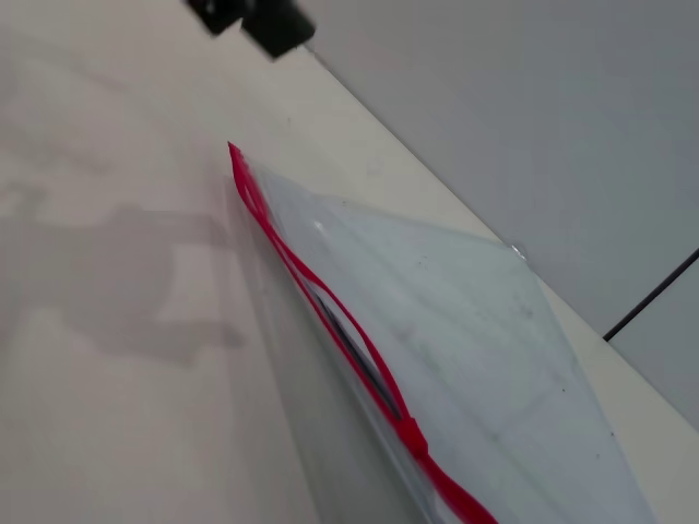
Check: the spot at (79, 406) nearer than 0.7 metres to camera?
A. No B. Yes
B

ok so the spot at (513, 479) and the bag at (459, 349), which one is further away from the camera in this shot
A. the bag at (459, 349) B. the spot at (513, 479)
A

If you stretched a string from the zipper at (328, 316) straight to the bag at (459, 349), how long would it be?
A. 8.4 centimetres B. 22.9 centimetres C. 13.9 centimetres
A

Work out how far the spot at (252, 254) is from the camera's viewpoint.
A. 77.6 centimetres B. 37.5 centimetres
B

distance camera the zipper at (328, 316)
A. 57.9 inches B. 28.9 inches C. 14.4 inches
C

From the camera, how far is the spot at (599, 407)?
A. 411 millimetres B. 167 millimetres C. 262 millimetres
A

